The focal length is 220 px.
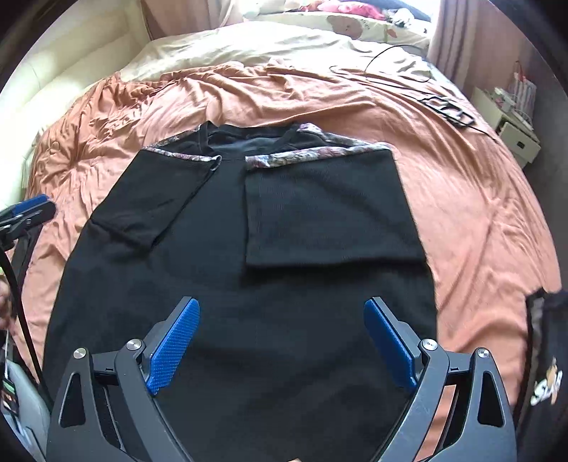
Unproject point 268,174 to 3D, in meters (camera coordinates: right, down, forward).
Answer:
(-0.021, -0.074, 0.293)

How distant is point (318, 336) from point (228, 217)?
0.546 ft

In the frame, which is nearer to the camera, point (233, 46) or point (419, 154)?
point (419, 154)

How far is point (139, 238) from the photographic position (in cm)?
26.2

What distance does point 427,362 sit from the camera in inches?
2.42

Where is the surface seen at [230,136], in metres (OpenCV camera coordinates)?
(-0.091, -0.164, 0.363)

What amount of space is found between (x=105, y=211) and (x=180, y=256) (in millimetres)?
185

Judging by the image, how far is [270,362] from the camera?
7.26 inches

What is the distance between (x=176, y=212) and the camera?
275mm

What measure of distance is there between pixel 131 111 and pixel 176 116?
296 mm

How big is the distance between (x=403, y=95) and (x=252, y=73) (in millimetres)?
421

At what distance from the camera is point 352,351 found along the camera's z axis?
0.598ft

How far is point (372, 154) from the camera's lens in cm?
29.6

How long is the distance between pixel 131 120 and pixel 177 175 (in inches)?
17.77

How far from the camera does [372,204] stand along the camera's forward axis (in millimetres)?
255

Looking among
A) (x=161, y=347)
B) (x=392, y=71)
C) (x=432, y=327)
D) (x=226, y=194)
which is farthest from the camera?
(x=392, y=71)

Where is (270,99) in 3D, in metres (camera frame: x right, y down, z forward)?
(-0.025, -0.263, 0.400)

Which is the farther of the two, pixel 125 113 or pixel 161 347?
pixel 125 113

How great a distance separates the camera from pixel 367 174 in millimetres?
278

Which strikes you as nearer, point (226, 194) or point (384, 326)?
point (384, 326)

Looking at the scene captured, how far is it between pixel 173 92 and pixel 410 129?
0.661 metres

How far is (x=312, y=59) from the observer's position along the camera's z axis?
0.599 metres

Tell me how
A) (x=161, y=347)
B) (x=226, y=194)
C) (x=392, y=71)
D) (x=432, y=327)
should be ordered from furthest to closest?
(x=392, y=71) > (x=226, y=194) > (x=432, y=327) > (x=161, y=347)
